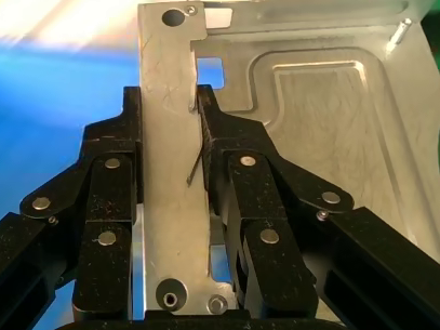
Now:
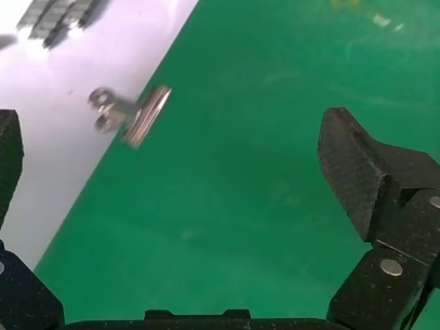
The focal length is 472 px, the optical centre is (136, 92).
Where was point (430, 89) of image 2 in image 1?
out of view
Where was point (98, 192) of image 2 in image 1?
out of view
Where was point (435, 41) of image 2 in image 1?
out of view
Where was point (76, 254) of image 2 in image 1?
out of view
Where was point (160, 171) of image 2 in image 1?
out of view
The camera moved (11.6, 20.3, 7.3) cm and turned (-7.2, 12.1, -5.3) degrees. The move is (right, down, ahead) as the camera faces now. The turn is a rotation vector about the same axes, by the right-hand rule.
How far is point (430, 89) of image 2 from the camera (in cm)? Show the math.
Match in image 1: out of view, so can't triangulate
Estimated depth: about 40.7 cm
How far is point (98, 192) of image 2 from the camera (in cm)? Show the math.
Match in image 1: out of view, so can't triangulate
Estimated depth: about 36.5 cm
